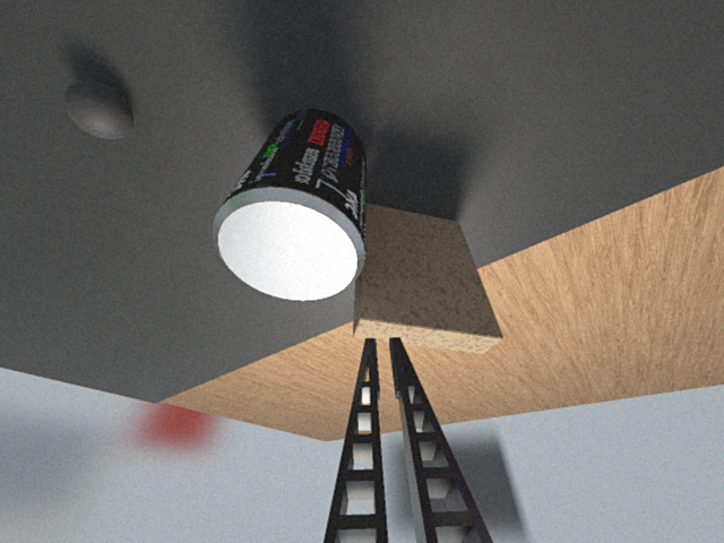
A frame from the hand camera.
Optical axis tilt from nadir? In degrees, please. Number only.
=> 47
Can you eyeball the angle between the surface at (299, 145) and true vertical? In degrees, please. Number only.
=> 0
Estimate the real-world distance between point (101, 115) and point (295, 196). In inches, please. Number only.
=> 6.1
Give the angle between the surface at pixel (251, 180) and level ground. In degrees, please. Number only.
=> 89
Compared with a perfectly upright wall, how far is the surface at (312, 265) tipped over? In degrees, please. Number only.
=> 90
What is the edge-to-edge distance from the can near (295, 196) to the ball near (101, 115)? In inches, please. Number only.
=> 3.4
